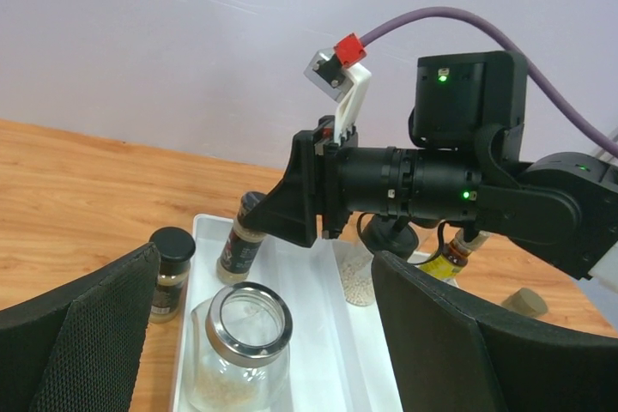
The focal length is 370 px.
For the fingertips to be even with the white divided tray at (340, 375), the arm must advance 3.8 centimetres.
Projected onto the approach axis, the distance from the fingertips to the tiny dark black-capped shaker at (173, 240) comes to 10.7 centimetres.
To line up with the tiny dark black-capped shaker at (173, 240), the gripper must shift left.
The white divided tray is positioned to the gripper's right.
